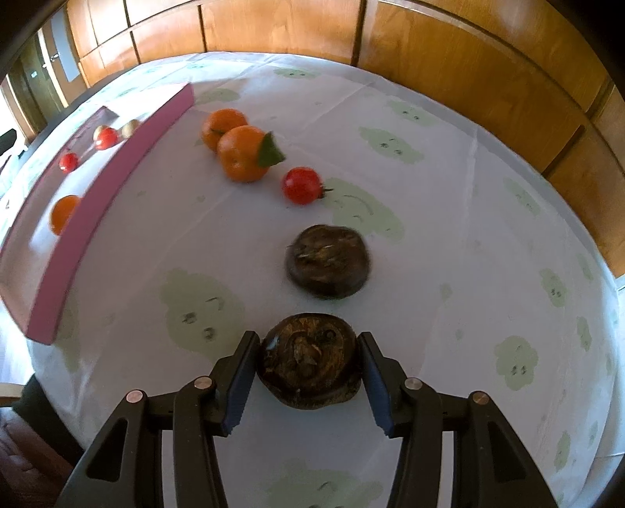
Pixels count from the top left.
distance from camera to the point at (451, 420) ... 60 mm
the point at (185, 277) observed depth ... 134 mm
the point at (258, 262) distance to camera ... 142 mm
the point at (196, 320) camera distance ... 125 mm
3D distance between the point at (258, 262) and the point at (454, 238) ... 148 mm
camera range to the point at (454, 238) ... 162 mm
camera range to the point at (164, 226) ... 147 mm
